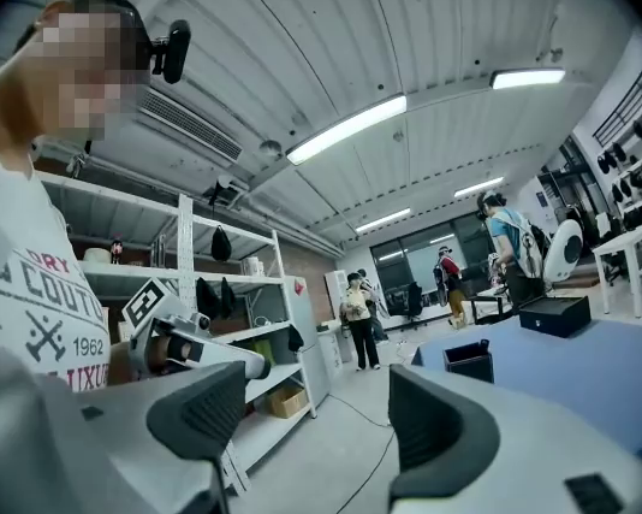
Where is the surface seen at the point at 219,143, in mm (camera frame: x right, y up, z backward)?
(-879, 1009, -1339)

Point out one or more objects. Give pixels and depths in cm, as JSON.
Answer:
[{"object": "small box", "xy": [471, 360], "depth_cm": 23.5}]

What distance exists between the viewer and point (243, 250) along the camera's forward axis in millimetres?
1817

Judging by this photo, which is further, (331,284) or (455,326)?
(331,284)

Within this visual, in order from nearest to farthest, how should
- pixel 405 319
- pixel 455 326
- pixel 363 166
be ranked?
pixel 363 166, pixel 455 326, pixel 405 319

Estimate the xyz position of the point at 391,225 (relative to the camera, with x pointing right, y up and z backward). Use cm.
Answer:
(190.3, 86.0, -474.0)

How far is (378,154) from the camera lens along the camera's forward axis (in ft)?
7.648

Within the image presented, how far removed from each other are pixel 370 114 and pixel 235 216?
1948 mm

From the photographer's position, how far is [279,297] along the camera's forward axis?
1.773m

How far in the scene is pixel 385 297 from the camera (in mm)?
4390

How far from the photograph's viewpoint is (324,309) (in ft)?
12.378

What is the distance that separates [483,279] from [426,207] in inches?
104.93

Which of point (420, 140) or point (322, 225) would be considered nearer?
point (420, 140)

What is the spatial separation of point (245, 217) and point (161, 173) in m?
1.129

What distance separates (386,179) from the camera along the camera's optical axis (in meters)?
2.942

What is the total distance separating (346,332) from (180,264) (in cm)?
280.3

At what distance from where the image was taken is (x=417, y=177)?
9.918 feet

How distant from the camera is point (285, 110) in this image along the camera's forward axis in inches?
57.75
